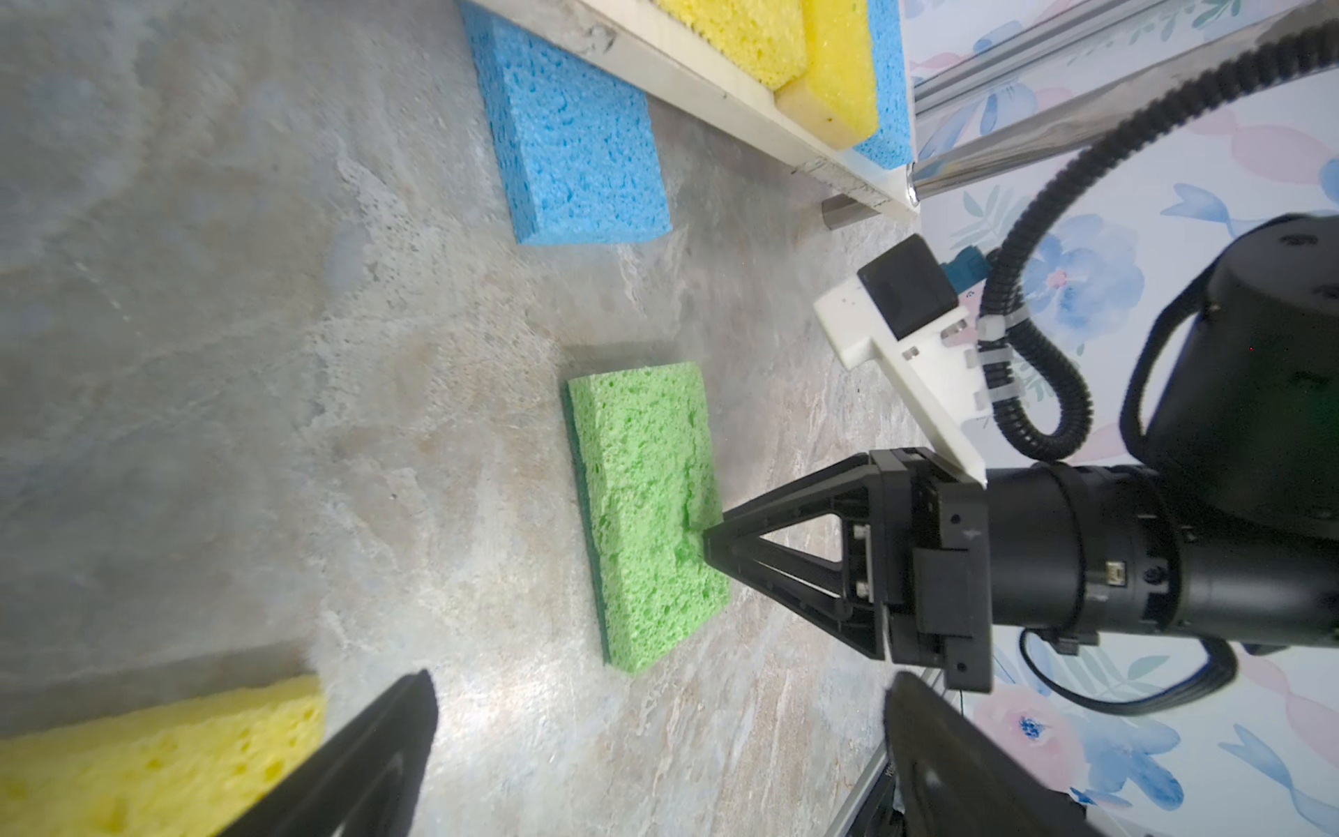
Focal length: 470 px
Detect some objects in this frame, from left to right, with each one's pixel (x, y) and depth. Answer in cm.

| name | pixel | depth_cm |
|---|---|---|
| blue sponge | [577, 155] | 18.2 |
| green sponge | [643, 435] | 19.7 |
| yellow sponge | [835, 100] | 20.0 |
| blue sponge | [890, 148] | 27.4 |

